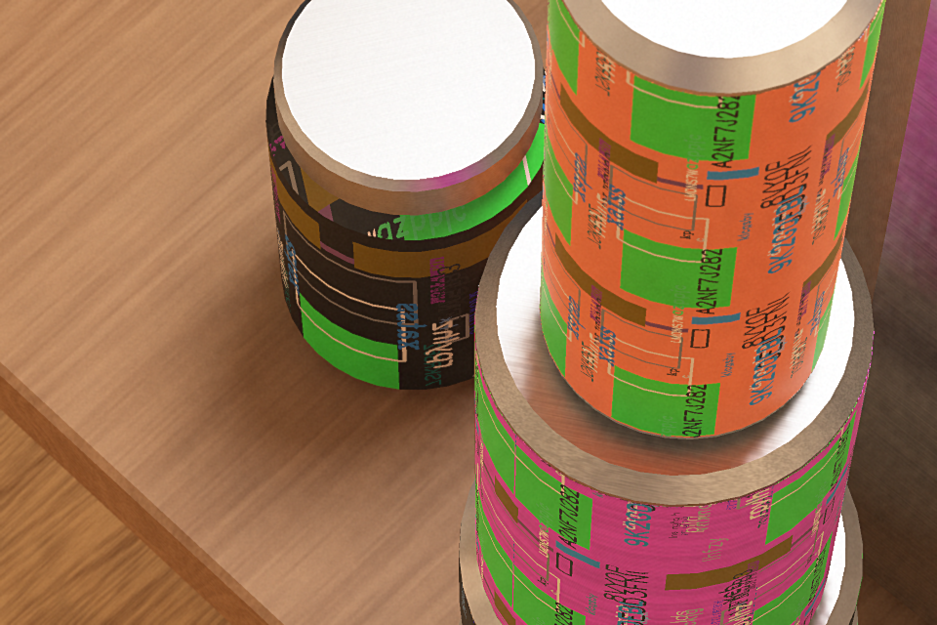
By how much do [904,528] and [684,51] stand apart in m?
0.32

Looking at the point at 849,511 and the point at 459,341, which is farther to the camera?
the point at 459,341

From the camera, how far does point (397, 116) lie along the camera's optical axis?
34.59 inches

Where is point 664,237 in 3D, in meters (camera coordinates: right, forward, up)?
(0.032, 0.648, 0.012)

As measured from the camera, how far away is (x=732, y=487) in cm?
72.0

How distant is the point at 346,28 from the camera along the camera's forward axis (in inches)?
34.99

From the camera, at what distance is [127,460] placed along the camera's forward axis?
956 mm

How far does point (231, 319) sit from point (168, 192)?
0.04 metres

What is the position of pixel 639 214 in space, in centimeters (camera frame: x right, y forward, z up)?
(2.8, 64.4, 1.6)

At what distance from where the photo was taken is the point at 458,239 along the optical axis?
89.1cm

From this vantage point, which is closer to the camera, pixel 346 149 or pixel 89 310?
pixel 346 149

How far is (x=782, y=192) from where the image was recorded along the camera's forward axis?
0.64 meters

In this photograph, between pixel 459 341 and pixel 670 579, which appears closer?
pixel 670 579

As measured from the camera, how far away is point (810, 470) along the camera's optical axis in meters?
0.73

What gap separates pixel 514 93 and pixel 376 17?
0.120 feet

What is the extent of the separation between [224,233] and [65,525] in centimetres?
86.0

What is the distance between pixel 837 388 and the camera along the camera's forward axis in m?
0.73

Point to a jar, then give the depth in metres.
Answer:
(400, 175), 0.872 metres
